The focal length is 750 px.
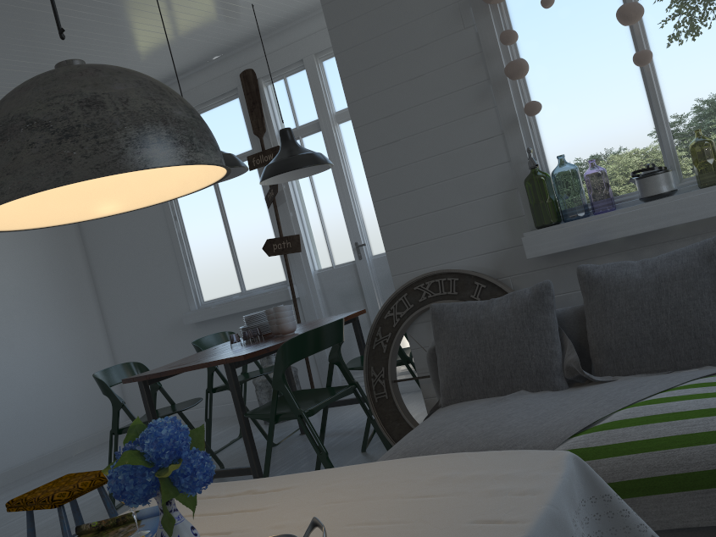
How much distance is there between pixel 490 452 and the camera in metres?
2.02

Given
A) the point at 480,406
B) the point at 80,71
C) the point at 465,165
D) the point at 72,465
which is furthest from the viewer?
the point at 72,465

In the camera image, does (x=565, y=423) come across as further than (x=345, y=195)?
No

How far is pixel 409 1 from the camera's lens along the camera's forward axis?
4.11 meters

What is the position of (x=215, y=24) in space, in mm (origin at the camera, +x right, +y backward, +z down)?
(-1280, -6746, -2190)

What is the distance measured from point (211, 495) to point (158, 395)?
6.78 m

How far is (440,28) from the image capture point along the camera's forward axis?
159 inches

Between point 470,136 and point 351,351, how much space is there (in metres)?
3.79

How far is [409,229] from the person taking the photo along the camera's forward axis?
4293 millimetres

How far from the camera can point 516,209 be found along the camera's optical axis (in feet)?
13.0

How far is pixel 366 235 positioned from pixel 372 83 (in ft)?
9.86

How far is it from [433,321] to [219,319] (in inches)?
192

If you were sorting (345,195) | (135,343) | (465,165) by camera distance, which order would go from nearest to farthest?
(465,165), (345,195), (135,343)

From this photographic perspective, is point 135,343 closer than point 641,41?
No

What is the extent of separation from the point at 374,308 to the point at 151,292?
291 centimetres

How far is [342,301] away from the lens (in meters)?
7.42

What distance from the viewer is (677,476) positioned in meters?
2.35

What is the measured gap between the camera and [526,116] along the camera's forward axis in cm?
390

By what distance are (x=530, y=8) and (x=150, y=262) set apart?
586cm

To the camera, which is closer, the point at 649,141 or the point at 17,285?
the point at 649,141

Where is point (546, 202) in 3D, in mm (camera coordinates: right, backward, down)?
(1711, -6806, -595)

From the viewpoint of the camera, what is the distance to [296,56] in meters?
7.22

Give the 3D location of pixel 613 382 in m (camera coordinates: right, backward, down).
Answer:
(1.06, -3.14, 0.48)
